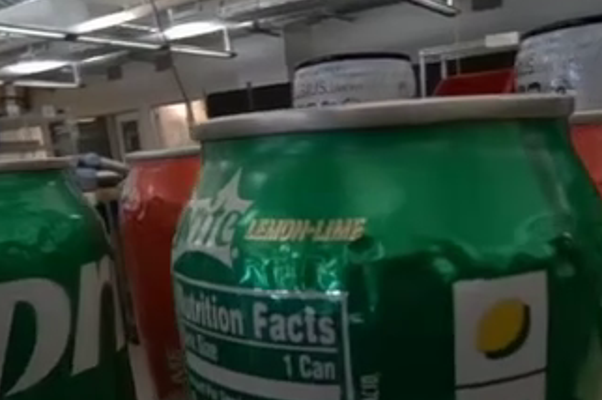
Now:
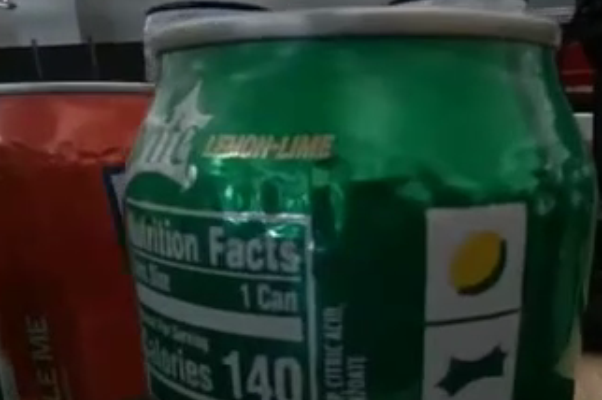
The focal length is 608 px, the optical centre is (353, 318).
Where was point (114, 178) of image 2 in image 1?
hidden
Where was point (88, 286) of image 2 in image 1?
hidden
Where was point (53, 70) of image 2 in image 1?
[264, 108]
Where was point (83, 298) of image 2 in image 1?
hidden
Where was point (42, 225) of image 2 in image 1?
hidden
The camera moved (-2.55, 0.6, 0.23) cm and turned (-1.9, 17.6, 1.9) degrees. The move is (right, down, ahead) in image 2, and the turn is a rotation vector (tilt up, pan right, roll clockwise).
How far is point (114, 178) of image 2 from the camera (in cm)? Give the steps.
Same point in image 1: hidden, so can't triangulate
Estimated depth ≈ 15.6 cm
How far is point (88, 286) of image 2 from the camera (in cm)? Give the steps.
Same point in image 1: hidden, so can't triangulate
Estimated depth ≈ 16.0 cm
